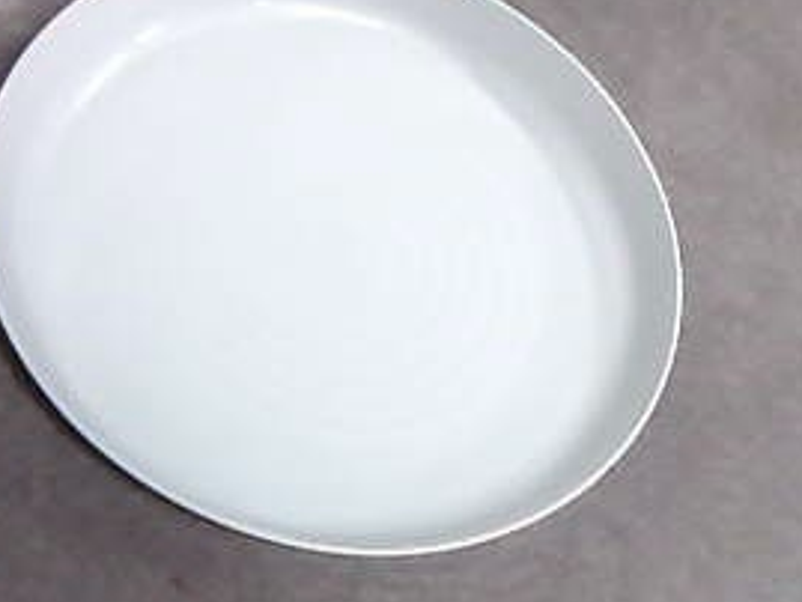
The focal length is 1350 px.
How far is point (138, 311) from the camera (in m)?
0.345
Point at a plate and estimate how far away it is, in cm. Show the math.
Pixel: (332, 248)
Endpoints: (4, 84), (652, 408)
Size in the image = √((652 - 4)² + (408 - 84)²) = 724 px
Physical size ≈ 18.7 cm
Depth = focal length × physical size / size in the image = 1350 × 18.7 / 724 = 34.9 cm
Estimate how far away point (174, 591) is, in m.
0.325
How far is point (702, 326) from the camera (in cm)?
40.7
